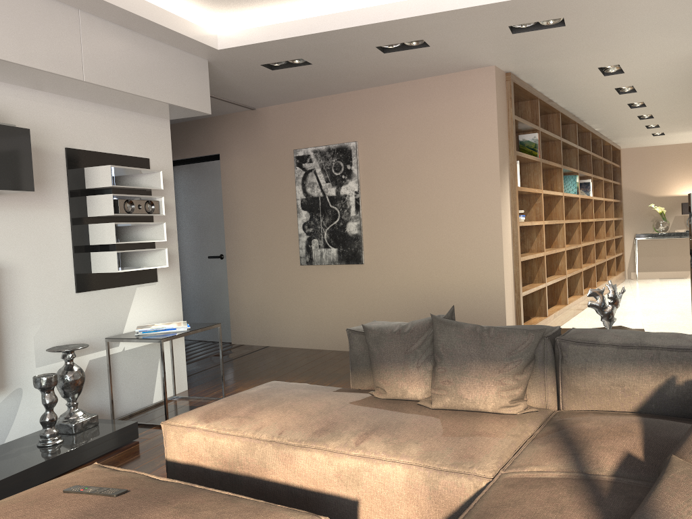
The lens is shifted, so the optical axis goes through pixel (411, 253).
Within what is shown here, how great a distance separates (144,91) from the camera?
3808 mm

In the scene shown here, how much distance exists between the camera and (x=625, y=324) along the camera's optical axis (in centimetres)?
653

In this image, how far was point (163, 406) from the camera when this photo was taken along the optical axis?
166 inches

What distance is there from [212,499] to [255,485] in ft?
1.98

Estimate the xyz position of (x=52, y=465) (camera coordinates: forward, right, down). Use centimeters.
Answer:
(298, -180, 107)

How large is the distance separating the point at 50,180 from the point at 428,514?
120 inches

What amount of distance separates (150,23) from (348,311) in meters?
3.10

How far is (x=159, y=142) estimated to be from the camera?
175 inches

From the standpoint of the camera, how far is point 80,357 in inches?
147

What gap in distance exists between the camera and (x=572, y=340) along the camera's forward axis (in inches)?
97.8

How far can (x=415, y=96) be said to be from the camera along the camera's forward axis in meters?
5.33

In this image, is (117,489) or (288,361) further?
(288,361)

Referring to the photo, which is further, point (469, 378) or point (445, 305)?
point (445, 305)

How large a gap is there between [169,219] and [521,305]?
301 centimetres

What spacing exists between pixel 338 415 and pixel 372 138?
11.8 feet

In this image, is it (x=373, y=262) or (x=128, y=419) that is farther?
(x=373, y=262)

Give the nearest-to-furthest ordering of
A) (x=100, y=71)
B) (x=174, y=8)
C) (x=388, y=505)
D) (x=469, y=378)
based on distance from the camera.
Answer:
(x=388, y=505), (x=469, y=378), (x=100, y=71), (x=174, y=8)

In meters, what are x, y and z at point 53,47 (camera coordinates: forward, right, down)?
(3.19, -1.92, -1.11)

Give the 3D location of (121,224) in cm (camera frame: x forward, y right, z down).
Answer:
(381, -186, -19)

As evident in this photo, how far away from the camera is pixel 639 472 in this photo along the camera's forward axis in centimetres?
172

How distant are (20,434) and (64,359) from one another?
0.47 metres

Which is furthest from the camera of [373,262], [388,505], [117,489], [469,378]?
[373,262]

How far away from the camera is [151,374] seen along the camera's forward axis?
4300mm
